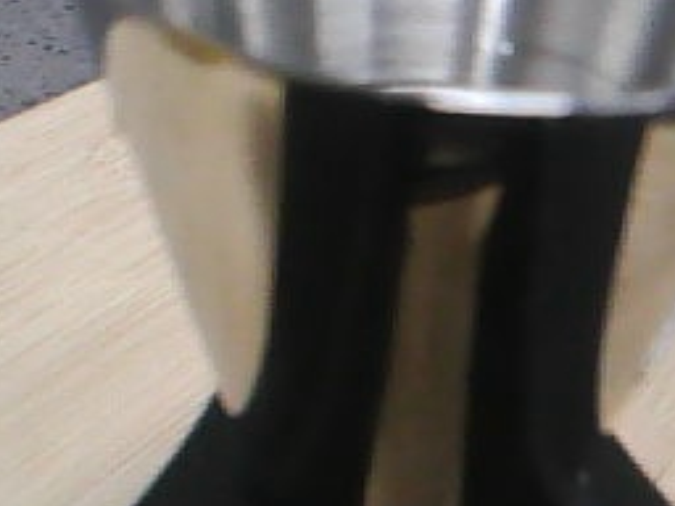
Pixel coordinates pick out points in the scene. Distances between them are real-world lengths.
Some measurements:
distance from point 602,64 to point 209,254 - 4.0 centimeters
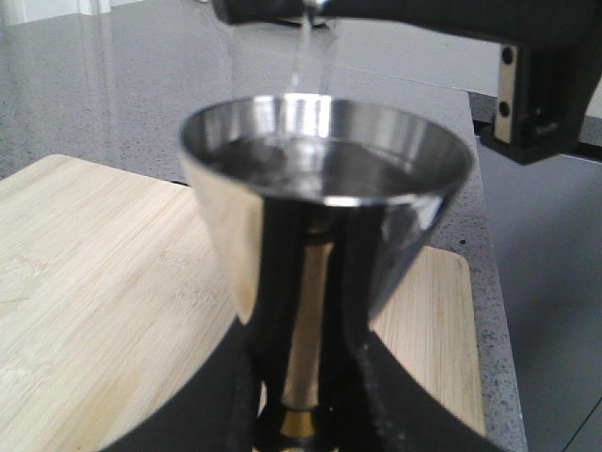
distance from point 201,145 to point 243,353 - 4.1 centimeters
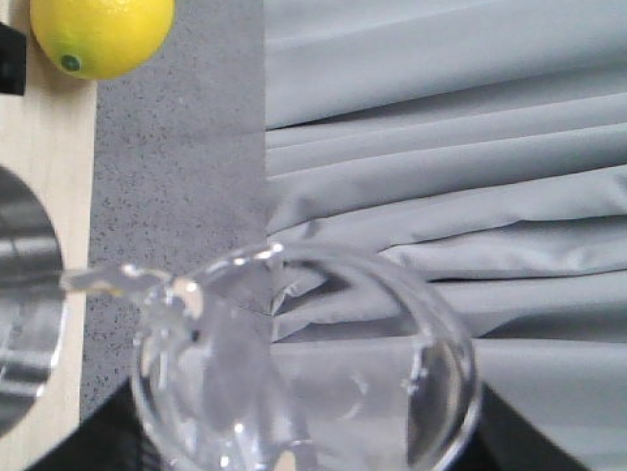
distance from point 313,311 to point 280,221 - 57.4 centimeters
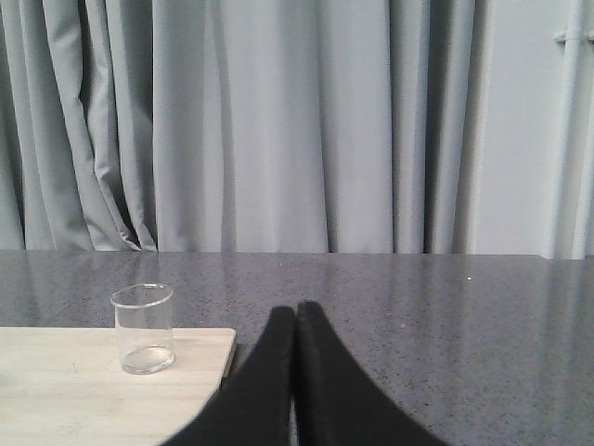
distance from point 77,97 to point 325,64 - 39.5 centimeters
